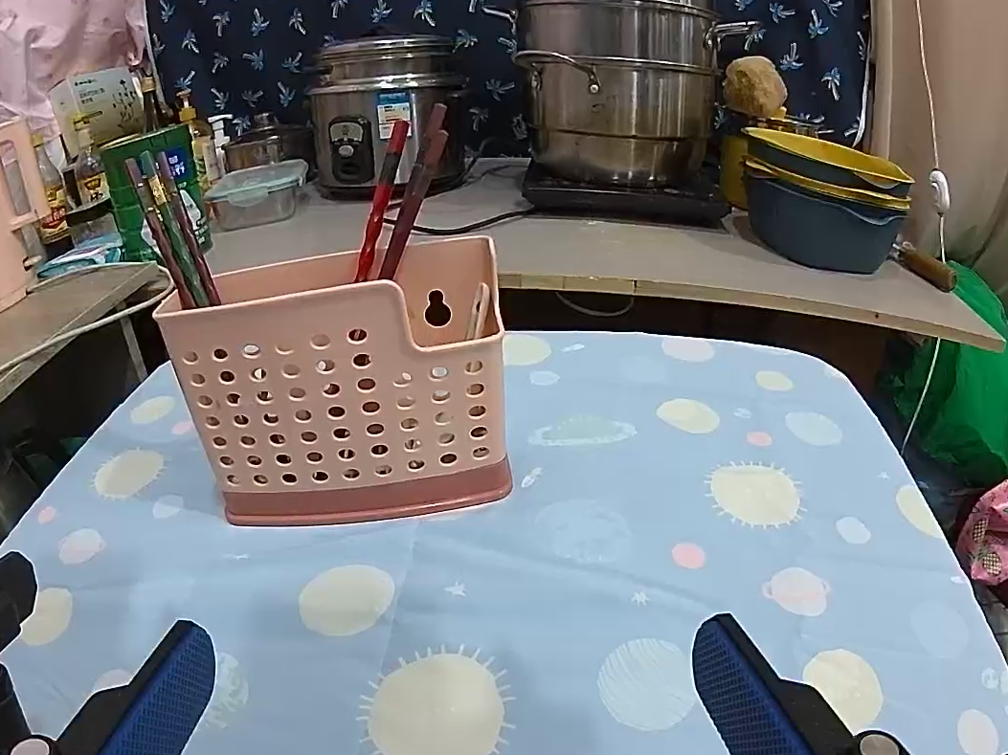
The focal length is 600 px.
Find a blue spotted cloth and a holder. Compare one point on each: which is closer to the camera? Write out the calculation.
Blue spotted cloth: at (240, 33), depth ~ 92.6 cm
Holder: at (336, 400), depth ~ 31.1 cm
Comparison: 31.1 < 92.6
Closer: holder
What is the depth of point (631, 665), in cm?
26.0
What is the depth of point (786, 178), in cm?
55.1
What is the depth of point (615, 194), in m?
0.691
